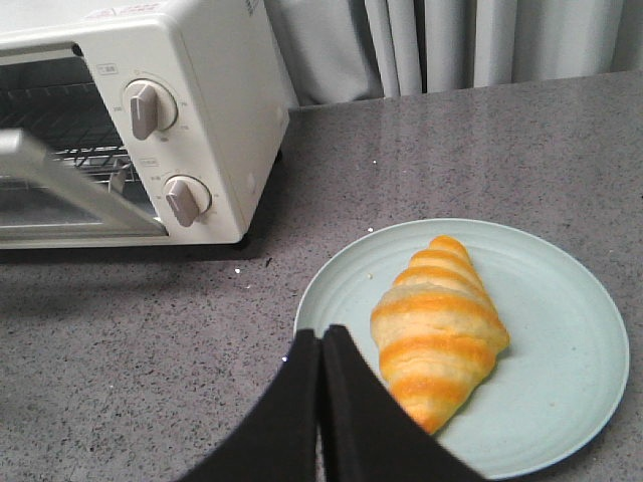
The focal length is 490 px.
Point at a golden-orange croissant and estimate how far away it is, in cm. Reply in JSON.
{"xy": [438, 331], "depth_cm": 28.8}
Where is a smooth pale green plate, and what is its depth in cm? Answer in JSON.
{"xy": [555, 387], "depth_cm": 29.4}
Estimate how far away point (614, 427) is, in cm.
27.5
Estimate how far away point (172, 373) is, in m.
0.35
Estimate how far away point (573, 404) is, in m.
0.28
